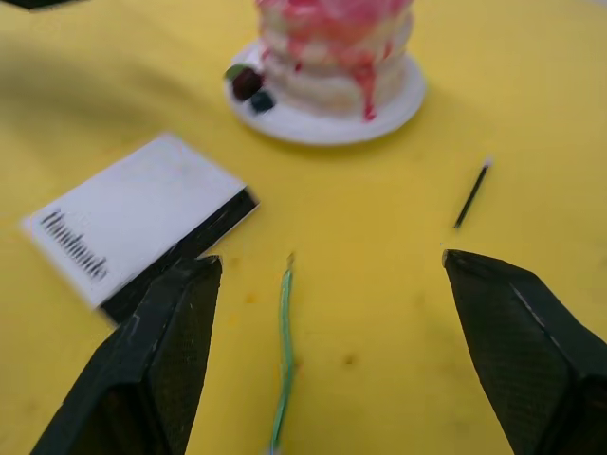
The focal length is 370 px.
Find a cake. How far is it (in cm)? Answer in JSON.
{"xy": [332, 52], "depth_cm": 18.0}
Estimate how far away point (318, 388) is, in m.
0.136
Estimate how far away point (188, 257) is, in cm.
16.6
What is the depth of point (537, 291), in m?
0.072
